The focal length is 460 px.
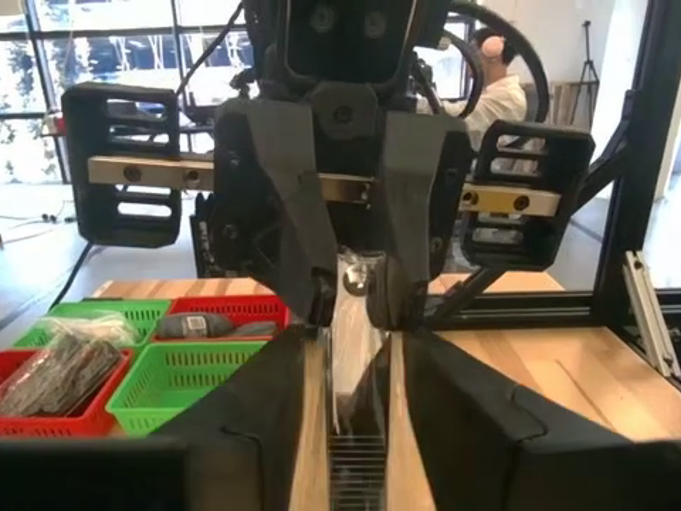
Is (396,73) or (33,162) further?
(33,162)

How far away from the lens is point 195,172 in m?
0.16

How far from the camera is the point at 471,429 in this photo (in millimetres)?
71

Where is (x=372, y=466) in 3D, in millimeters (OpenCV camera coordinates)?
(8, 54, 117)

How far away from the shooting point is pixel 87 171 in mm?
155

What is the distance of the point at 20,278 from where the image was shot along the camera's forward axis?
2938 millimetres

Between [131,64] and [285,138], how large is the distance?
15.576ft

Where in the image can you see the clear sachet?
[349,391]

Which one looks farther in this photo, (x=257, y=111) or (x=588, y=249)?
(x=588, y=249)

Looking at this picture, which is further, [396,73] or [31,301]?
[31,301]

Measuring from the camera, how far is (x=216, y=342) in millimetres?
490

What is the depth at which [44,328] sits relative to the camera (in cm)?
49.7

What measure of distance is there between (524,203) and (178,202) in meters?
0.13

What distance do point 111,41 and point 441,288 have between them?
449.0 centimetres

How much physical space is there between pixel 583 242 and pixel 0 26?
5.23 metres

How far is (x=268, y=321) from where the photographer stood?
1.816 ft

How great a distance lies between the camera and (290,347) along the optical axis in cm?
8.9

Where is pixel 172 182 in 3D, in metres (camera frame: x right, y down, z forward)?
(-0.059, -0.026, 0.159)
